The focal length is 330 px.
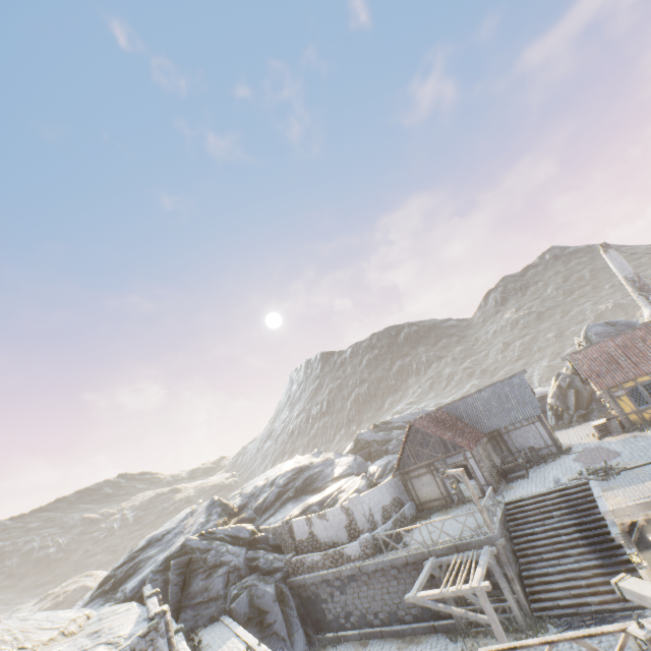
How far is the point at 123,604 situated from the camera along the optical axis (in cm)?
2120

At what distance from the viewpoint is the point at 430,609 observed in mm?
16203

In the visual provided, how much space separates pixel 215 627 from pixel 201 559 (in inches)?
162

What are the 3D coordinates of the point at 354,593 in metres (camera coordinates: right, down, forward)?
(1.66, 15.38, 18.67)

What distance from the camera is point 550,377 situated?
60.1 metres

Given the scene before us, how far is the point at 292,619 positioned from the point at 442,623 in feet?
29.7

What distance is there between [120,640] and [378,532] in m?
14.0

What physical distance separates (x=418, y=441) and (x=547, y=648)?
54.9ft

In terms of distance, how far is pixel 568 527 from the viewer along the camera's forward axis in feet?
51.6

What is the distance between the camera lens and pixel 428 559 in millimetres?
16016

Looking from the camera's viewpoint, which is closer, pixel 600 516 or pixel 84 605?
pixel 600 516

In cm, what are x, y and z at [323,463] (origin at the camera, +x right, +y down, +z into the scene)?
(-18, 1589, 3753)

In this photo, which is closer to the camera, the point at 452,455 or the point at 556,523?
the point at 556,523

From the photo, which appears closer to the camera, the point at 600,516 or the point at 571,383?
the point at 600,516

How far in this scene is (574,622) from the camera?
13.0 m

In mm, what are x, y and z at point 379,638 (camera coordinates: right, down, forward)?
(2868, 16486, 17156)

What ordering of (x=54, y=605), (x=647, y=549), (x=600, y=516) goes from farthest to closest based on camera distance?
1. (x=54, y=605)
2. (x=600, y=516)
3. (x=647, y=549)

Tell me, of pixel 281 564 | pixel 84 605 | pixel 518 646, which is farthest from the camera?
pixel 84 605

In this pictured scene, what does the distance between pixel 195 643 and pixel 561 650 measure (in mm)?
17408

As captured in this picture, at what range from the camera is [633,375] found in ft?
70.2

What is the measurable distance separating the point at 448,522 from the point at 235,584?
13871 mm

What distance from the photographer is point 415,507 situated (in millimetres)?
23047

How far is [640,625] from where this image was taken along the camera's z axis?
4.64 metres
